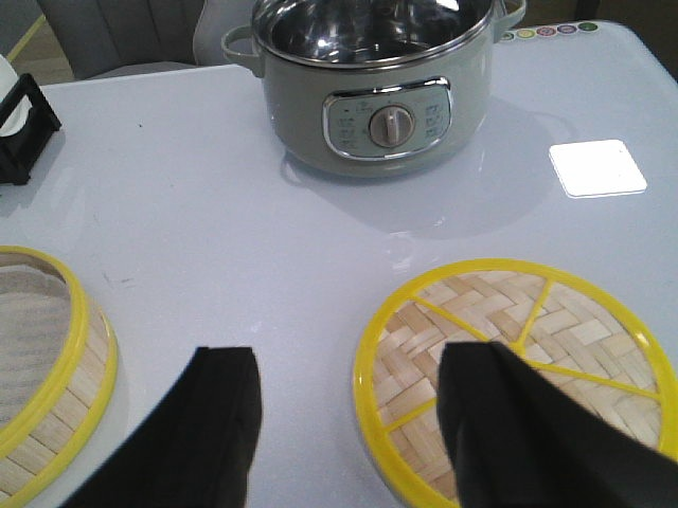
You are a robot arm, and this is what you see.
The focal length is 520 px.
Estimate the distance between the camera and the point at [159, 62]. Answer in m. 1.440
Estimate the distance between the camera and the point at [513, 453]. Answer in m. 0.076
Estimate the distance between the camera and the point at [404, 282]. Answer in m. 0.465
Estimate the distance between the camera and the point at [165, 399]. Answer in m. 0.087
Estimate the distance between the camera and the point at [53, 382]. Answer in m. 0.360
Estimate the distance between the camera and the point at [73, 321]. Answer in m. 0.386
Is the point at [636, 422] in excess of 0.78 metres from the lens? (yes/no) No.
